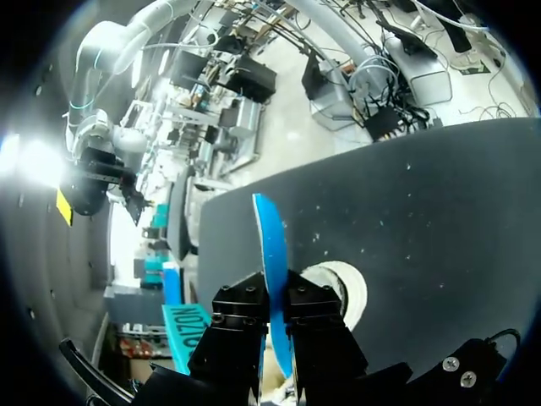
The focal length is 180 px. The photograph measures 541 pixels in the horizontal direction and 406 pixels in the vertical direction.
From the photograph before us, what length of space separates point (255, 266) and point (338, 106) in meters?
0.83

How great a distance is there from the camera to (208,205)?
1.977ft

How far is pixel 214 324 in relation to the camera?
0.07 metres

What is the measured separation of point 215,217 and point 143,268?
5.447ft

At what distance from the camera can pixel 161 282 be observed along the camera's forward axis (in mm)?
1517

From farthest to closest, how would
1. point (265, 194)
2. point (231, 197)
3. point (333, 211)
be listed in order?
point (231, 197) → point (265, 194) → point (333, 211)

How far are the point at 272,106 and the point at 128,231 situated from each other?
3.92 metres

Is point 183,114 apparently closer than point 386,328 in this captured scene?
No

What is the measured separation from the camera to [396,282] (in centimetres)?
13.4

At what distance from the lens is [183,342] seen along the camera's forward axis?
0.32m

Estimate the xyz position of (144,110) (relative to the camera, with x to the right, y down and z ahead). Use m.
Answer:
(-3.359, -2.496, 3.131)

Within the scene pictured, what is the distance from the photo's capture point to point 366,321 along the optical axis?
0.483 ft

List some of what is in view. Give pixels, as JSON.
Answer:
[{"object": "blue insole", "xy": [268, 241]}]

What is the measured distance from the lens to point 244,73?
151.4cm

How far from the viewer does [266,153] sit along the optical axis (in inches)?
66.36

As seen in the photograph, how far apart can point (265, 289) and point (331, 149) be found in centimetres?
112.7

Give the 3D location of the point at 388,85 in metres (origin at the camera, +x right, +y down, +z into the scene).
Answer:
(0.560, -0.609, 0.593)

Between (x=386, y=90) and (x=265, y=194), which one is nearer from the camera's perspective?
(x=265, y=194)
